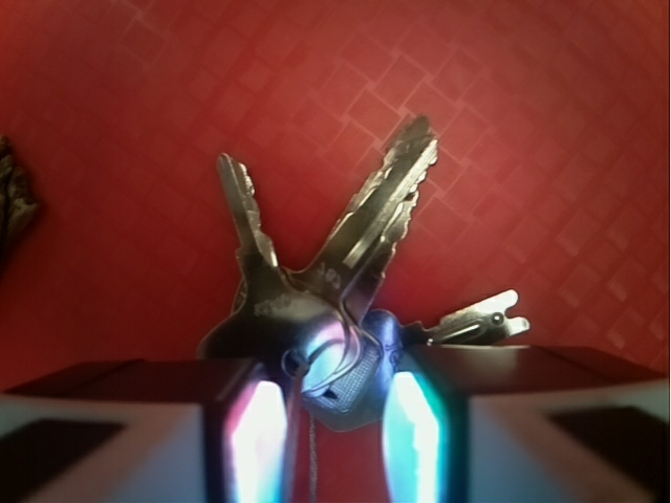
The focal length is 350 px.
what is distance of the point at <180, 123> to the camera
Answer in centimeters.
Measured from the camera, the point at <180, 123> is 7.3 cm away.

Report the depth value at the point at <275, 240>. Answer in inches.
The point at <275, 240> is at a depth of 3.0 in.

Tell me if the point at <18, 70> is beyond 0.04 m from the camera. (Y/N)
Y

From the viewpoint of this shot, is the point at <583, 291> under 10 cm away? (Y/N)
Y

